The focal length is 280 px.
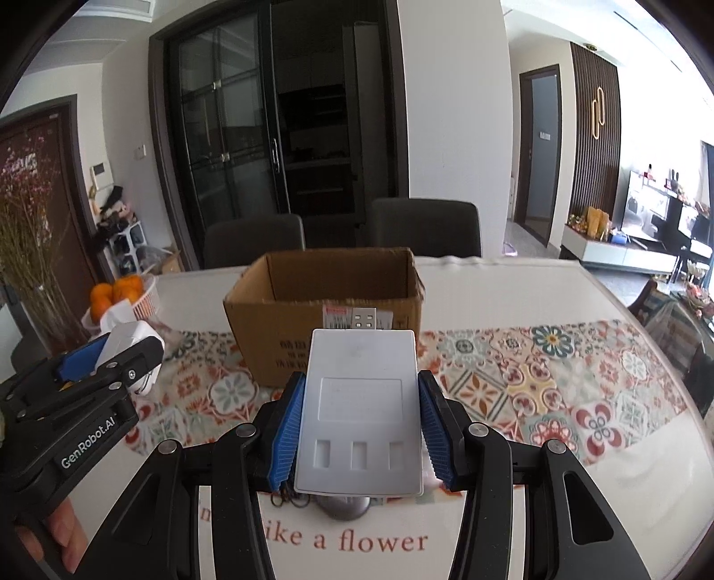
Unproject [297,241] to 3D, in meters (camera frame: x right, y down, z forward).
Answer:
(-0.182, -0.190, 0.761)

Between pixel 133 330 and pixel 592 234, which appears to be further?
pixel 592 234

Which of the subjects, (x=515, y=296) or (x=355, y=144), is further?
(x=355, y=144)

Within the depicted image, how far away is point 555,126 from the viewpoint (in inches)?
93.27

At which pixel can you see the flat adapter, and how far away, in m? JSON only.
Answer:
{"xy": [362, 411], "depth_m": 0.102}

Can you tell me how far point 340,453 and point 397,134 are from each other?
146.2cm

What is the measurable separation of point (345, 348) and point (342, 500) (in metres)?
0.20

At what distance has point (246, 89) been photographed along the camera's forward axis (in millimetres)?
1123

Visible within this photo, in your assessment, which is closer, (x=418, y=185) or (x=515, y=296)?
(x=515, y=296)

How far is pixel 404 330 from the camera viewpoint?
0.12 metres

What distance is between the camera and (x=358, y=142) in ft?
4.69

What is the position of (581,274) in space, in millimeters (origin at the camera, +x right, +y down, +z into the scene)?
(636, -96, 604)

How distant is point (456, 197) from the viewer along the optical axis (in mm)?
1376

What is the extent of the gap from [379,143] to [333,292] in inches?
53.71

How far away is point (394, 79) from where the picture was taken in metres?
1.02

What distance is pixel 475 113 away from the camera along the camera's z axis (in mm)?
1085

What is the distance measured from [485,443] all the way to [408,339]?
63 mm

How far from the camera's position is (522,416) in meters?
0.31
